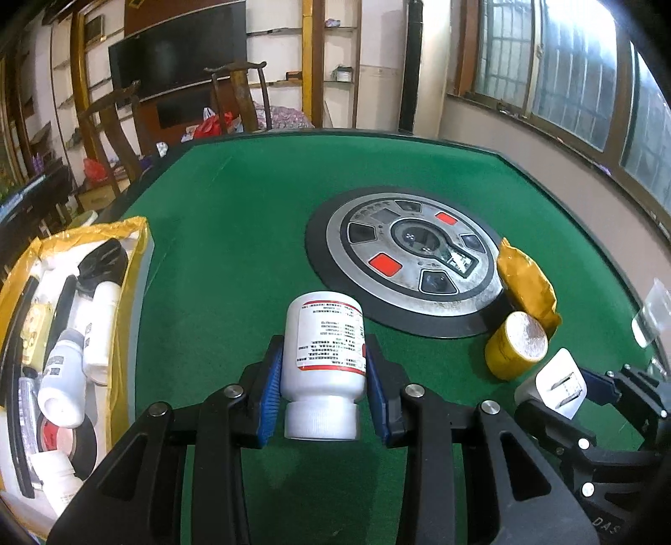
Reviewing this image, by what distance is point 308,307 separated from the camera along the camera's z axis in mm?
107

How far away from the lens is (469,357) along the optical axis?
148 mm

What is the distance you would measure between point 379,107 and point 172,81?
5.335ft

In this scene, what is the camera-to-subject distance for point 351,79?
145.7 cm

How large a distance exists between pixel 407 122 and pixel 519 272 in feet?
5.67

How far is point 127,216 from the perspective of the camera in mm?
271

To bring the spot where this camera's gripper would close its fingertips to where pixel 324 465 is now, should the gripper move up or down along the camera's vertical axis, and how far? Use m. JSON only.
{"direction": "down", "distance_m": 0.061}

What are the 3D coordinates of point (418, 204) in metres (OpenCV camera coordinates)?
(0.111, -0.082, 0.281)

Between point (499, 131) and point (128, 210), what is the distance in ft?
5.48

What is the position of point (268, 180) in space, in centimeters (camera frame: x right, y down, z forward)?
(-7.3, -12.5, 32.2)

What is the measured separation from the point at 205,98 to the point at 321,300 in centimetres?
210.4

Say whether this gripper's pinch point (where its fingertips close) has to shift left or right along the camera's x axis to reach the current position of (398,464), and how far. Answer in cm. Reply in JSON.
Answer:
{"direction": "right", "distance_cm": 3.9}

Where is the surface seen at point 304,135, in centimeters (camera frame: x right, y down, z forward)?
(-3.9, -29.0, 48.3)

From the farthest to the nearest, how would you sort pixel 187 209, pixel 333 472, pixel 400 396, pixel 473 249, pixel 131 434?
pixel 187 209 → pixel 473 249 → pixel 333 472 → pixel 400 396 → pixel 131 434

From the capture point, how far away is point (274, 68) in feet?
4.70

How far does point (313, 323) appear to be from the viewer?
10.2 centimetres

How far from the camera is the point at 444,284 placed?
0.630ft

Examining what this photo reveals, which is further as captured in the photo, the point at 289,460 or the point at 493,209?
the point at 493,209

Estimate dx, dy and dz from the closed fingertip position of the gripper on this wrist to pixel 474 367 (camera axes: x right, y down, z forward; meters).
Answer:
(0.100, 0.026, 0.012)

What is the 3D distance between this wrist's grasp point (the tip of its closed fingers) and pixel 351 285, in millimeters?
70

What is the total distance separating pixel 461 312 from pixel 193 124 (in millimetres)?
2180

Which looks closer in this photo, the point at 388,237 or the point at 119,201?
the point at 388,237

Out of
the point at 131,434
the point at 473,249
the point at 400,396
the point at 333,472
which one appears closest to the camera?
the point at 131,434

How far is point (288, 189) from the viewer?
0.30 meters

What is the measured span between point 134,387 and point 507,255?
0.27m

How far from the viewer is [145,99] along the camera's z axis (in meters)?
1.31
